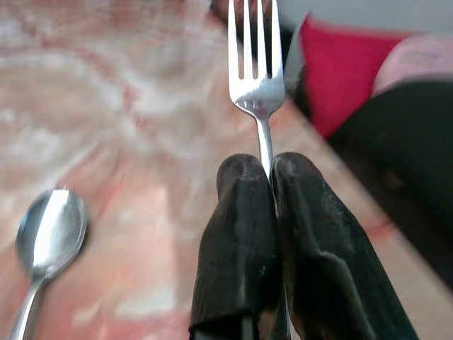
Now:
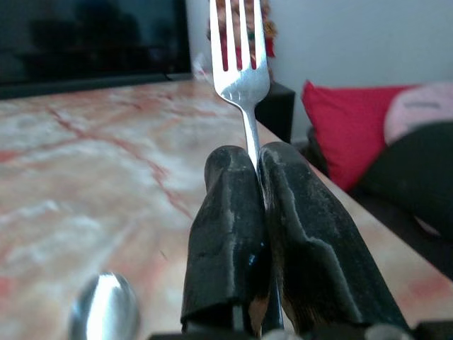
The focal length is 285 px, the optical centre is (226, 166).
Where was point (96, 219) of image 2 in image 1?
[56, 135]
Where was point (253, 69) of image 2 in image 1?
moved
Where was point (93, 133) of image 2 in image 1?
[61, 42]
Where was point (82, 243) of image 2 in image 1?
[39, 157]
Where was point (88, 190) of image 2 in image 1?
[51, 104]
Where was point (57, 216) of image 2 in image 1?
[13, 130]
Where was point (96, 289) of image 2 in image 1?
[47, 204]
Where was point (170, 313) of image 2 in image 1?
[123, 233]
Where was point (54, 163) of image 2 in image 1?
[13, 70]
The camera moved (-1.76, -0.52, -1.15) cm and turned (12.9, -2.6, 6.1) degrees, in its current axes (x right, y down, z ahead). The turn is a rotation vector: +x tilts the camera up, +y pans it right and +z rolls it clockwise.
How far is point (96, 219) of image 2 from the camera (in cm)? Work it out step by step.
Same point in image 1: (56, 135)
Lens distortion: small
Corrected for the turn = (56, 135) rotated by (-12.9, 2.6, -6.1) degrees = (73, 217)
Shift in x = 73 - 96 = -23 px
Pixels from centre = 73 - 226 = -153 px
Depth = (focal length · move right - pixels from centre · move ahead) / shift = (285 · (-1.76) - (-153) · (-1.15)) / (-23) = (-501.6 - 175.95) / (-23) = -677.55 / (-23) = 29.5 cm
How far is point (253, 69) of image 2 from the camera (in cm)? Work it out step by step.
Same point in image 1: it moved, so can't triangulate
Estimated depth ≈ 11.7 cm
